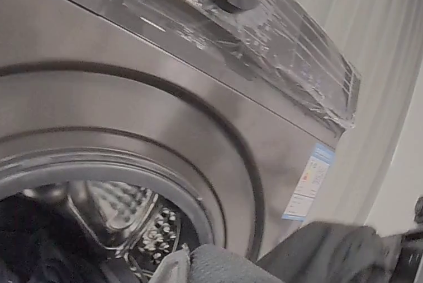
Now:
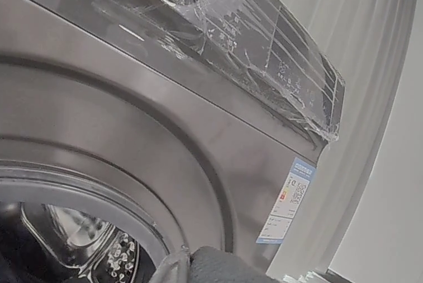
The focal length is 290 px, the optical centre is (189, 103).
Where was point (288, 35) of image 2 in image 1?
[309, 37]
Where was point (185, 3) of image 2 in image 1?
[227, 18]
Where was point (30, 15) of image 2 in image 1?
[108, 33]
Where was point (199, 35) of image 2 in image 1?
[238, 43]
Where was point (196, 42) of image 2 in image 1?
[236, 49]
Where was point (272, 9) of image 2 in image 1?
[295, 16]
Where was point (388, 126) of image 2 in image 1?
[408, 115]
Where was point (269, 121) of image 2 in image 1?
[294, 112]
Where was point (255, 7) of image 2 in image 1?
[282, 15]
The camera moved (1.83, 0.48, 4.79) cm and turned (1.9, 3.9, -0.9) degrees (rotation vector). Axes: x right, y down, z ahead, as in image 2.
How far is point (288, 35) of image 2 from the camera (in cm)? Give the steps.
Match in image 1: (309, 37)
Lens distortion: too large to triangulate
Estimated depth ≈ 26.9 cm
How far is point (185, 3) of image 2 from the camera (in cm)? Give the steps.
Match in image 1: (227, 18)
Lens distortion: small
Corrected for the turn = (227, 18) rotated by (-1.9, -3.9, 0.9) degrees = (208, 29)
Shift in y = 29 - 3 = 26 px
Pixels from centre = 29 - 103 = -74 px
Depth = (focal length · move down - pixels from centre · move ahead) / shift = (290 · 0.48 - (-74) · 4.79) / 26 = (139.2 - (-354.46)) / 26 = 493.66 / 26 = 19.0 cm
